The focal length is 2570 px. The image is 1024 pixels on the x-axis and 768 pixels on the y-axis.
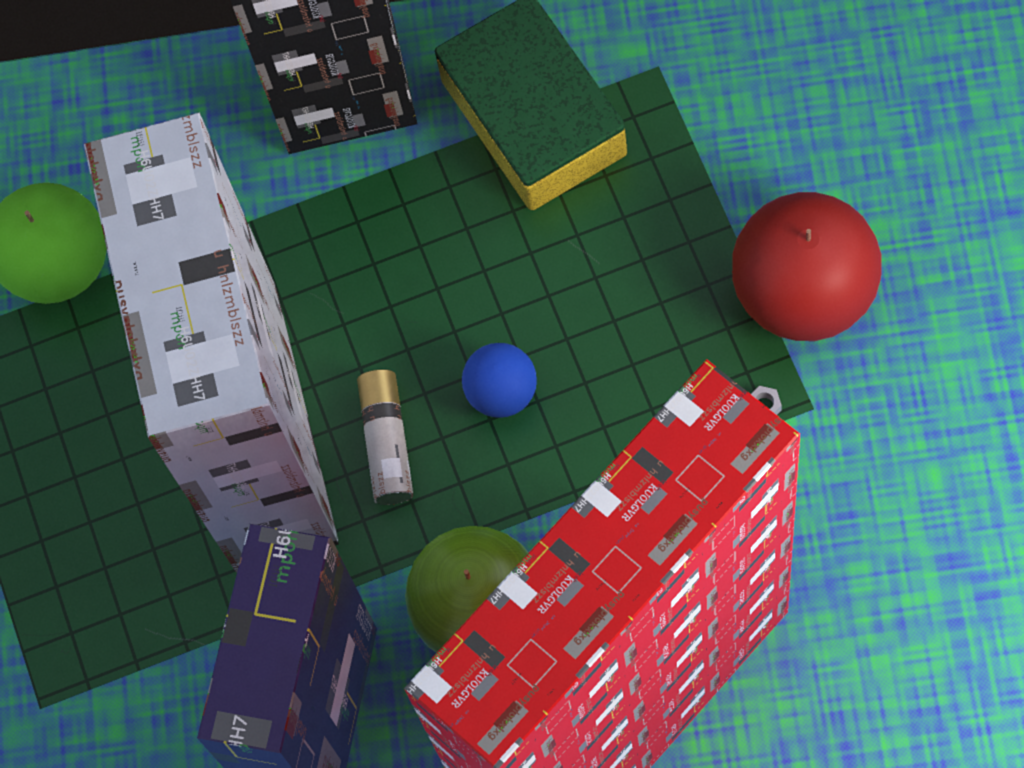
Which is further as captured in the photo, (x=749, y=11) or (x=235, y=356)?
(x=749, y=11)

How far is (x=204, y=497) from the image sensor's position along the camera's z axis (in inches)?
49.19

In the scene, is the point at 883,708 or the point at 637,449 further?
the point at 883,708

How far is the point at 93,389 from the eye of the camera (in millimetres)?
1409

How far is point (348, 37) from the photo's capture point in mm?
1342

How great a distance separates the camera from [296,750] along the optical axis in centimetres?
119.3

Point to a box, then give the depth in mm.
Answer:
(206, 335), 1176 mm

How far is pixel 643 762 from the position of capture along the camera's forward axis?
128.5 centimetres

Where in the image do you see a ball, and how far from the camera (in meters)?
[499, 380], 1.350 meters

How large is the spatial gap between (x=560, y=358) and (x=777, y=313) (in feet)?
0.418

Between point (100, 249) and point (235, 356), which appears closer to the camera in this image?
point (235, 356)

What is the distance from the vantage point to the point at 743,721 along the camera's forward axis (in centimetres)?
131.6

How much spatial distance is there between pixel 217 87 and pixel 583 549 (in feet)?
1.681

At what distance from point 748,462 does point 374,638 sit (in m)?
0.340

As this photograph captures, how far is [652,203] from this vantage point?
1.421 m

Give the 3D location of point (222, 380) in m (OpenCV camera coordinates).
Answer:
(-0.132, -0.002, 1.168)

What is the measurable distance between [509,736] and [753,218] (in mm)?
411

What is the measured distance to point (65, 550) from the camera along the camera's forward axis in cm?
137.8

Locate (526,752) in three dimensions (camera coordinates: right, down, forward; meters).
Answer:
(0.006, 0.151, 1.054)
